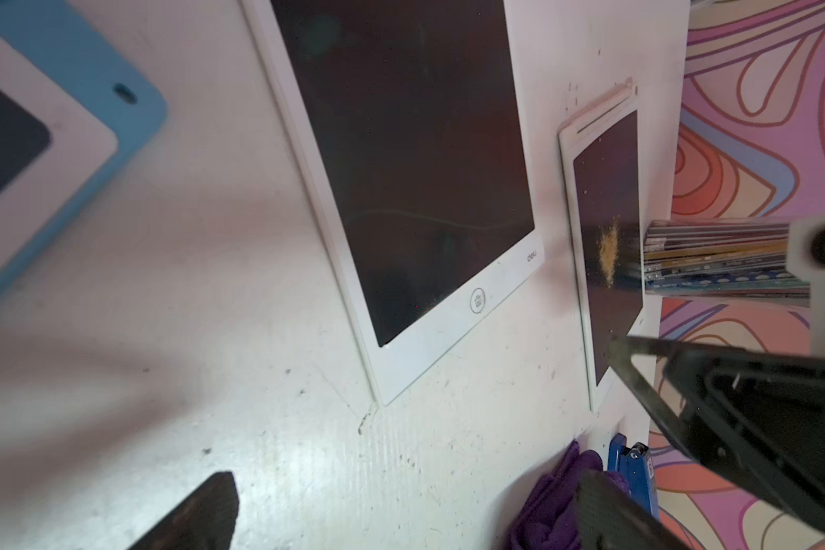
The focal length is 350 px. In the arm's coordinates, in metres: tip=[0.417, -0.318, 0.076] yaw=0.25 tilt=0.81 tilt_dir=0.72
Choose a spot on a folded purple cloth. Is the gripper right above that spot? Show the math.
Folded purple cloth: at (546, 528)
Where the gripper would land: (299, 418)
Error right in the image ≈ 0.175 m
Error up in the image ≈ -0.130 m
Image right, in the arm's axes = (cos(yaw), sin(yaw)) = (cos(0.25), sin(0.25)) = (0.969, 0.247)
Image up, in the arm's axes = (-sin(yaw), cos(yaw)) = (-0.247, 0.969)
Move = error right × image right + error up × image up = 0.175 × (0.969, 0.247) + (-0.130) × (-0.247, 0.969) = (0.202, -0.083) m
New position = tip + move = (0.417, -0.318) + (0.202, -0.083) = (0.619, -0.401) m
Distance to move = √(0.202² + (-0.083)²) = 0.218 m
Lined up (within 0.02 m)? 0.218 ≥ 0.02, so no
